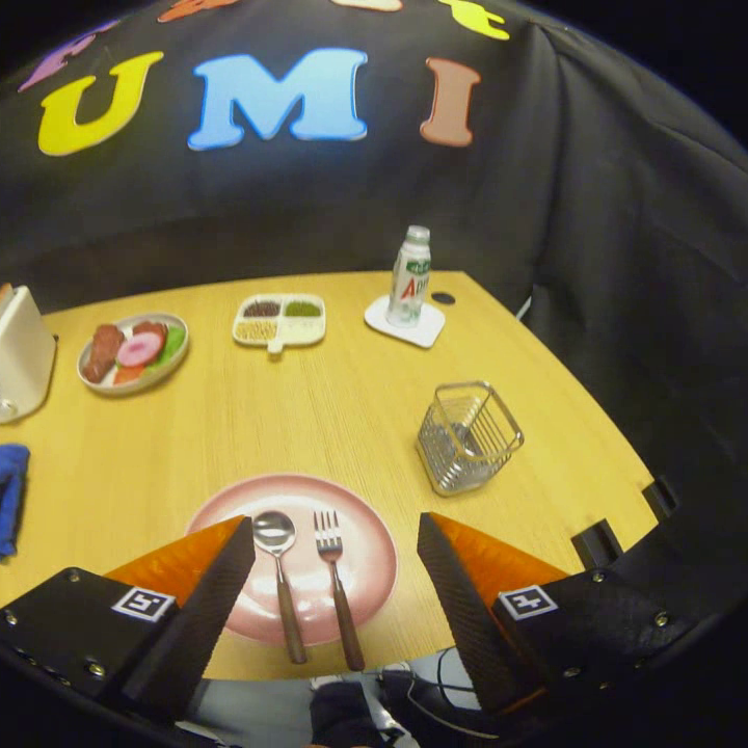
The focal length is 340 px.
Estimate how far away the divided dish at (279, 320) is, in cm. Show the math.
Actual span ≈ 14.9 cm
Opposite edges: (236, 324), (325, 324)
Span in the image = 325 - 236 = 89 px
Distance = focal length · actual span / span in the image = 340 · 14.9 / 89 = 56.9 cm
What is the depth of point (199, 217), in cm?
54.9
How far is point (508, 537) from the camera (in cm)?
28.7
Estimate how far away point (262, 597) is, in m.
0.227
